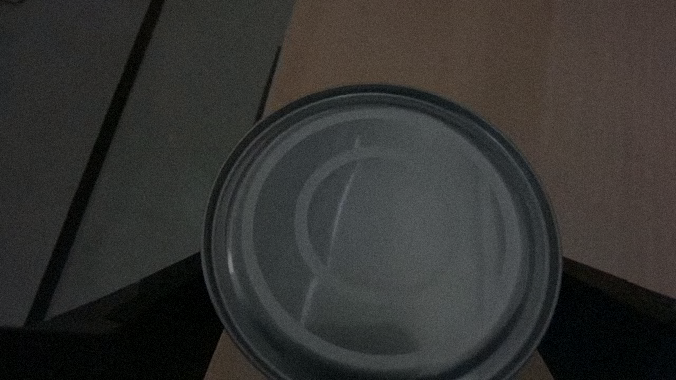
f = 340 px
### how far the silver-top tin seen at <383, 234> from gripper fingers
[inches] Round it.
1in

